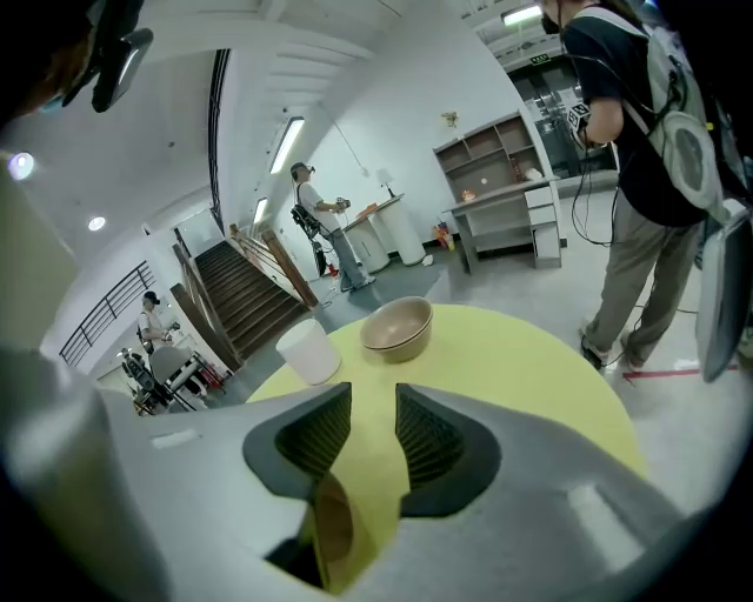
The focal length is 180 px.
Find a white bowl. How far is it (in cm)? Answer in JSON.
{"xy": [308, 352], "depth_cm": 26.9}
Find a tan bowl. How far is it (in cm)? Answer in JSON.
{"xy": [398, 326], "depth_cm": 30.7}
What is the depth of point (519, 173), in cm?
108.4
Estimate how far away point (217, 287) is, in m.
2.932
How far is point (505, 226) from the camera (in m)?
1.424
